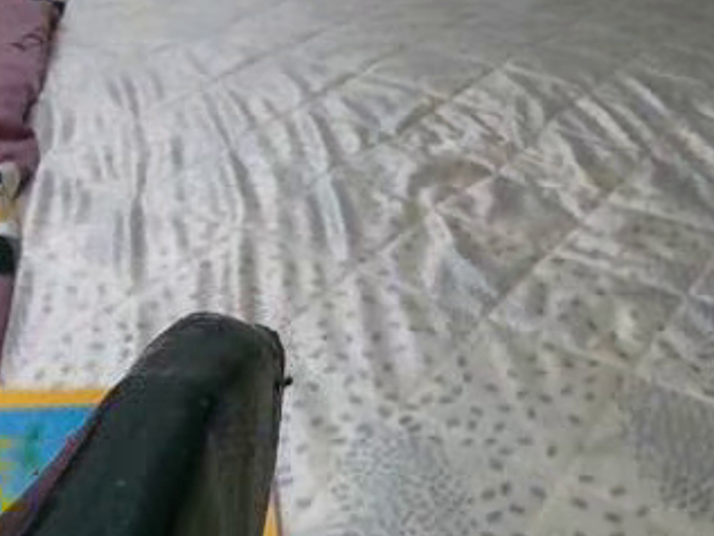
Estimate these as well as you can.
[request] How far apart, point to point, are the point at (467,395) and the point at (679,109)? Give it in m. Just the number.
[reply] 0.45
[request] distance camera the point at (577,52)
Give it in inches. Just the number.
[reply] 36
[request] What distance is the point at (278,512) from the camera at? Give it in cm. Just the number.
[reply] 43
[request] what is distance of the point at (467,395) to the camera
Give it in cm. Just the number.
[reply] 50
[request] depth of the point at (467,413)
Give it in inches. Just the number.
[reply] 19
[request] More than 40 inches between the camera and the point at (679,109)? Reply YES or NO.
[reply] NO.
